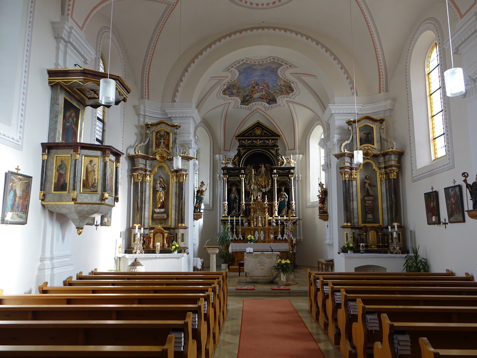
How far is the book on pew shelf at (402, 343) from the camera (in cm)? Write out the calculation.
Opposite edges: (402, 333), (402, 355)
True size ≈ 18.2 cm
Size in pixels = 355 − 333 = 22 px
Focal length ≈ 380 px
Distance from the camera = focal length × true size / size in pixels = 380 × 18.2 / 22 = 314.4 cm
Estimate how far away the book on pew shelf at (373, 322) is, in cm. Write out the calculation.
Opposite edges: (372, 313), (372, 330)
True size ≈ 19.2 cm
Size in pixels = 330 − 313 = 17 px
Distance from the camera = focal length × true size / size in pixels = 380 × 19.2 / 17 = 429.2 cm
